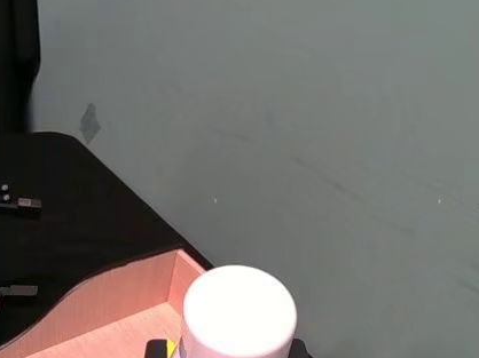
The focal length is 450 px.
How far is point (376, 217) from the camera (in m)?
0.40
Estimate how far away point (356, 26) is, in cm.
38.0
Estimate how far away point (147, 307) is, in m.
0.37
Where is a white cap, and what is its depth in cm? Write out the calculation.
Pixel: (238, 315)
Endpoints: (182, 326), (293, 337)
Apparent size = √((293 - 182)² + (337 - 326)²) = 112 px
Real size ≈ 3.2 cm
Depth = focal length × real size / apparent size = 450 × 3.2 / 112 = 12.9 cm
